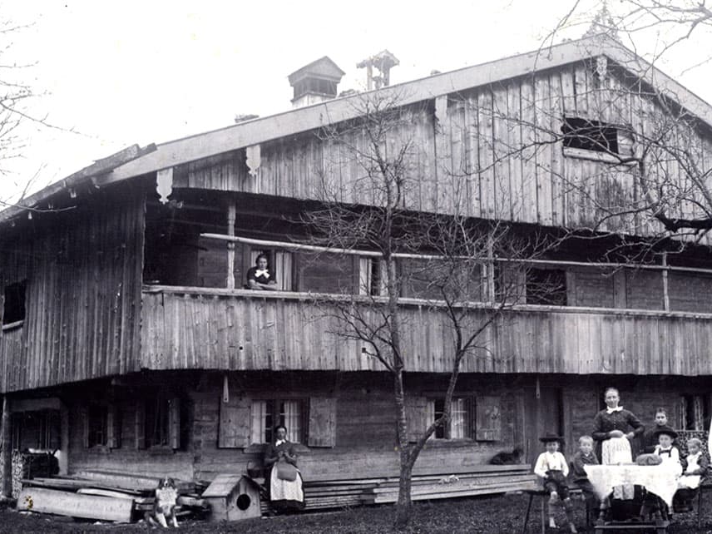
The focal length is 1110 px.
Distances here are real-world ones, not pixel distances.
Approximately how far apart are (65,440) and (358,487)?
7.87 meters

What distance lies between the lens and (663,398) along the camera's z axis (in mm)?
24864

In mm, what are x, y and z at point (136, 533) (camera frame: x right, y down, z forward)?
(-3280, 3998, 16778)

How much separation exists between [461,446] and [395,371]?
6434 millimetres

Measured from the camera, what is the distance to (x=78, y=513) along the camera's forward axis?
20.1 metres

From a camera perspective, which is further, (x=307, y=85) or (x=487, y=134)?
(x=307, y=85)

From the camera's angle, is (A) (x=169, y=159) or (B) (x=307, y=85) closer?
(A) (x=169, y=159)

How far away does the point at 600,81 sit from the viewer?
22.9m

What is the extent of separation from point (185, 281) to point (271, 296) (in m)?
2.61

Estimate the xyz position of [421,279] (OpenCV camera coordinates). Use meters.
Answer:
(1.23, 0.24, 20.81)

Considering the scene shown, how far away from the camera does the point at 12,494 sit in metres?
25.7

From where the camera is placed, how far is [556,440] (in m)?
15.1

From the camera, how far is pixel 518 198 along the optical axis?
2220cm

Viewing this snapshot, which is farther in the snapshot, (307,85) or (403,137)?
(307,85)

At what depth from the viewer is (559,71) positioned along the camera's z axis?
2338cm

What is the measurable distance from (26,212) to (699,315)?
45.9 ft

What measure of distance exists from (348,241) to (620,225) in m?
6.09

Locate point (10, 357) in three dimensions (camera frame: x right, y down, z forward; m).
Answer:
(-7.54, 1.97, 24.61)

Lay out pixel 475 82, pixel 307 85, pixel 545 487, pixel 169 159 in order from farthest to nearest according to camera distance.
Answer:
pixel 307 85
pixel 475 82
pixel 169 159
pixel 545 487

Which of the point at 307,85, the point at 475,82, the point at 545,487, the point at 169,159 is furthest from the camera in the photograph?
the point at 307,85

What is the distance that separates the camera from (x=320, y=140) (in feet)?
65.9

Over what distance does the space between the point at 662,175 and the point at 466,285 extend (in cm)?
766

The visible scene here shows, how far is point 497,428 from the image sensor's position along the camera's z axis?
22.6 metres
